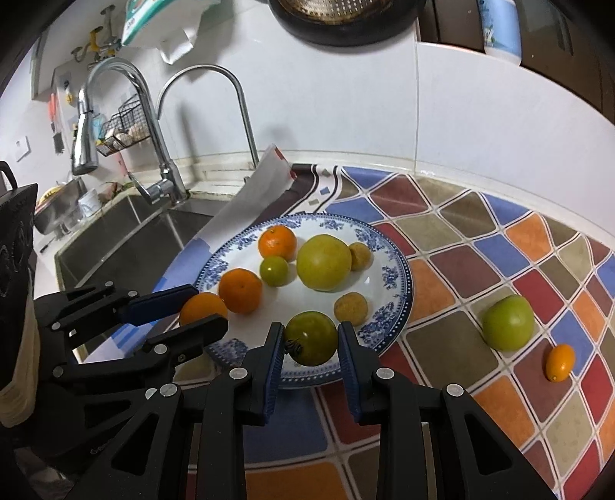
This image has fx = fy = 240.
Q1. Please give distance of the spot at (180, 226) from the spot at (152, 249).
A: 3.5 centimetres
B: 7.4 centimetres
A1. B

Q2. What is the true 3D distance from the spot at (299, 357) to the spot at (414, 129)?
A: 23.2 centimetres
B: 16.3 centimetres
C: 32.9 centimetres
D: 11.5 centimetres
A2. C

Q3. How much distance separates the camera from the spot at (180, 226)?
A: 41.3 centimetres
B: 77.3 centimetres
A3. A

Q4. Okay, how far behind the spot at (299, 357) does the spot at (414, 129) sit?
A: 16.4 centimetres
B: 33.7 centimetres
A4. A

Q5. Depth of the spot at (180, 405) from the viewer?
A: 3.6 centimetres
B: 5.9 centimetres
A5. B

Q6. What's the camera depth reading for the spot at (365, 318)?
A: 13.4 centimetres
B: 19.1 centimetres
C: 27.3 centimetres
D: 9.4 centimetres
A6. B

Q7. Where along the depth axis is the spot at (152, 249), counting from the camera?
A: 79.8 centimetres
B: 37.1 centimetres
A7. B

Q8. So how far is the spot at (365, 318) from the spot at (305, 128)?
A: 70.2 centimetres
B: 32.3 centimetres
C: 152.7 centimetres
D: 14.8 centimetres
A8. B

